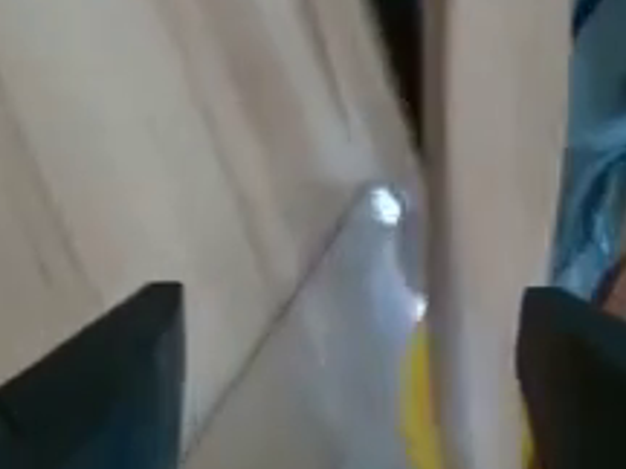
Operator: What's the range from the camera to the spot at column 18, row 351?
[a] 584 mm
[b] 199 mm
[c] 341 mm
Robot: b
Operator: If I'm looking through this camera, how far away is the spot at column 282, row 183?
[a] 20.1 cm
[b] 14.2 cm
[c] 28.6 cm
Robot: c
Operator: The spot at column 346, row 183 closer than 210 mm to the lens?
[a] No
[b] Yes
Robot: a
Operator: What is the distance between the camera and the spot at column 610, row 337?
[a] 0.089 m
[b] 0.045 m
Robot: a
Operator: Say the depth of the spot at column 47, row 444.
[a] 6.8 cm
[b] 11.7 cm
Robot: a
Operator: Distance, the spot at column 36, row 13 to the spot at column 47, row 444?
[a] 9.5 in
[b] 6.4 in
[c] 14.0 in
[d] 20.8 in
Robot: b
